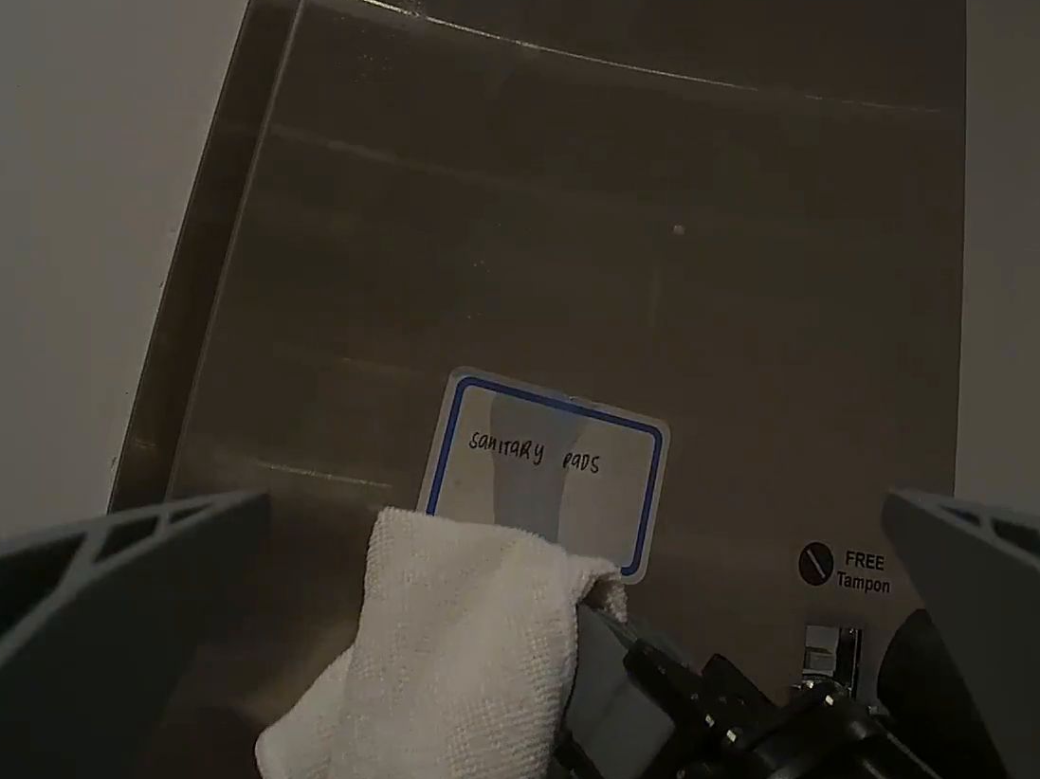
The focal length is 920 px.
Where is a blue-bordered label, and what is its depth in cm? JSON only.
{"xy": [546, 462], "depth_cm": 31.6}
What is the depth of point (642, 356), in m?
0.338
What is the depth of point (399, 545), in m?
0.273
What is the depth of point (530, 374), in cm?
32.1
